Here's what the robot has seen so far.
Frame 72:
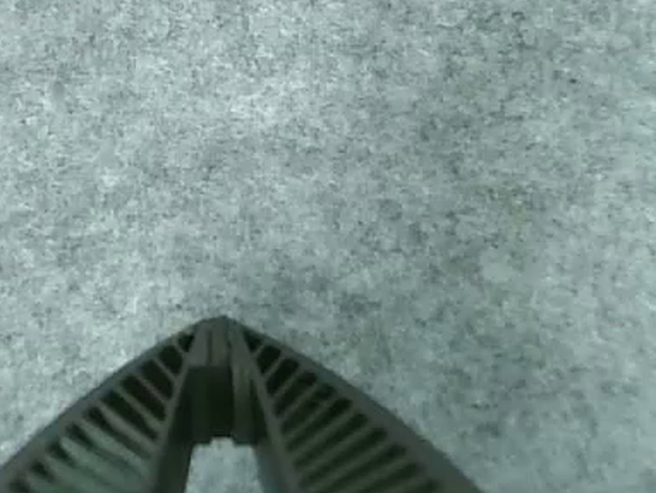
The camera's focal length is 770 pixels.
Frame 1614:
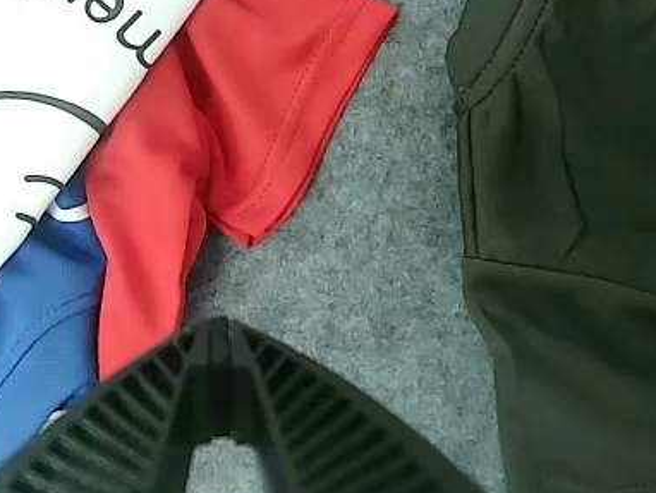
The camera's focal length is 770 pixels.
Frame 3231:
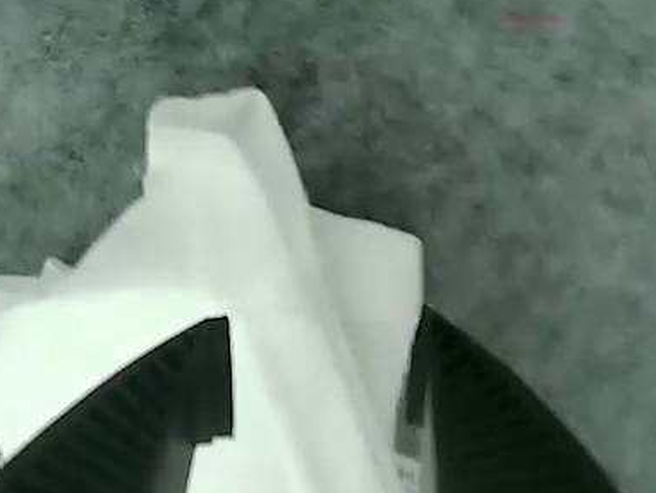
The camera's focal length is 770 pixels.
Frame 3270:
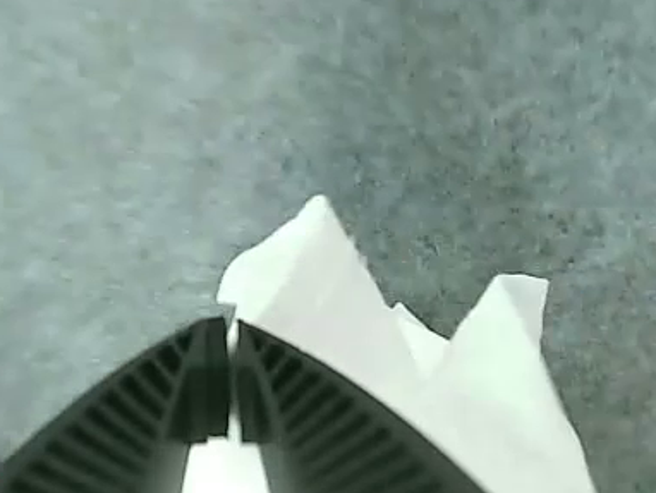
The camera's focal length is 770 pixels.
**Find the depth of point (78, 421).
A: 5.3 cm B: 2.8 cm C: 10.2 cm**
C: 10.2 cm

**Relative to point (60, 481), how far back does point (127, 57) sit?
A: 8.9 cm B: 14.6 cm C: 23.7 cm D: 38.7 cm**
C: 23.7 cm

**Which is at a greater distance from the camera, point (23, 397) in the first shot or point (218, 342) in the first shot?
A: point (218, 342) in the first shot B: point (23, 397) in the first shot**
B: point (23, 397) in the first shot

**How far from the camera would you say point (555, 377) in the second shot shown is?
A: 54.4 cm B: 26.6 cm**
B: 26.6 cm

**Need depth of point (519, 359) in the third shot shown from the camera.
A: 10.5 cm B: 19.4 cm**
B: 19.4 cm

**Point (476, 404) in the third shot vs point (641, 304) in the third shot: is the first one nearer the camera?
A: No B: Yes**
B: Yes

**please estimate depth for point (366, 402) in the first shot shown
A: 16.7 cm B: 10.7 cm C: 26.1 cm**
B: 10.7 cm

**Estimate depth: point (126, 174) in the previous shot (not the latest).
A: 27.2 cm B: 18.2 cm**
B: 18.2 cm

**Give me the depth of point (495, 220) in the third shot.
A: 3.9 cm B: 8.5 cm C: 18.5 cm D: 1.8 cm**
C: 18.5 cm

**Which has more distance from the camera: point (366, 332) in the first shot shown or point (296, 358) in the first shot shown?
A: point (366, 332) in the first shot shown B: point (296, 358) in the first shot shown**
A: point (366, 332) in the first shot shown

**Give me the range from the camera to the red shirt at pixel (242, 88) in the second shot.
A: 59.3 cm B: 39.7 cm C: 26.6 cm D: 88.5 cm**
C: 26.6 cm

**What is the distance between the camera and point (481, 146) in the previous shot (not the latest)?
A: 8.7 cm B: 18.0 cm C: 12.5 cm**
B: 18.0 cm

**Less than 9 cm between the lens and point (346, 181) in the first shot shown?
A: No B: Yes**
A: No

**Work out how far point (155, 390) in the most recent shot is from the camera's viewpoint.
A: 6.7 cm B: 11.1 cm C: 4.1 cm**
B: 11.1 cm

